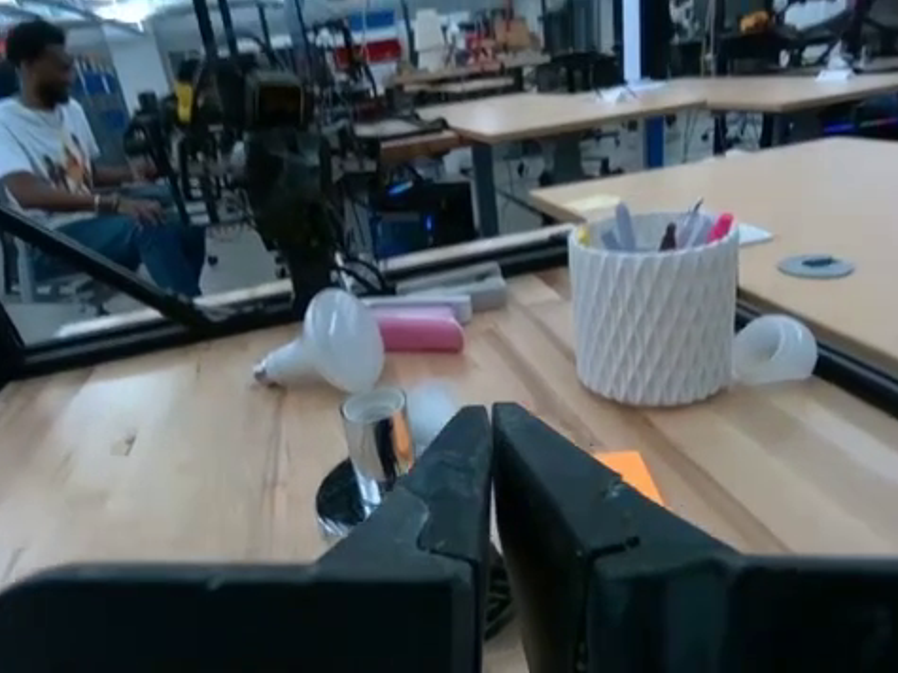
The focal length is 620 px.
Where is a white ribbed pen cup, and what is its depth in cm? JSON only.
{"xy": [655, 297], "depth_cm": 41.6}
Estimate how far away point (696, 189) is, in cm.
96.9
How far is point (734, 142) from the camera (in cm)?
334.3
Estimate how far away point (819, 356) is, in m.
0.47
